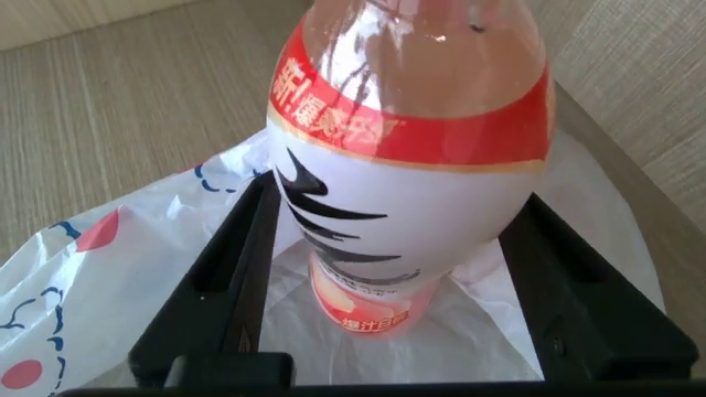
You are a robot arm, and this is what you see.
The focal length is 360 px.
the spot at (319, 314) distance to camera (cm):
20.7
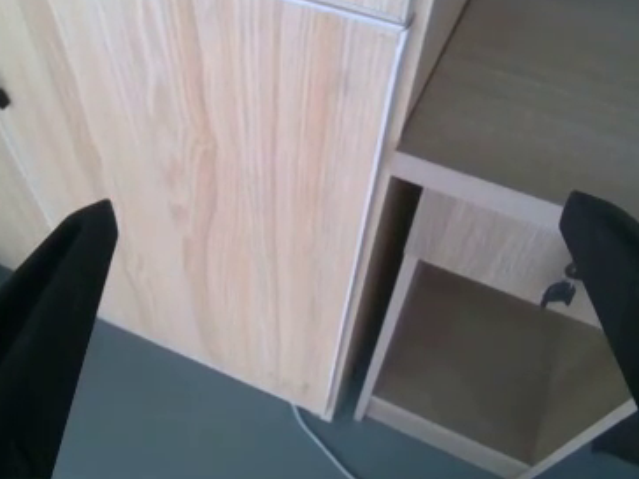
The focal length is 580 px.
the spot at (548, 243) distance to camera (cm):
46.3
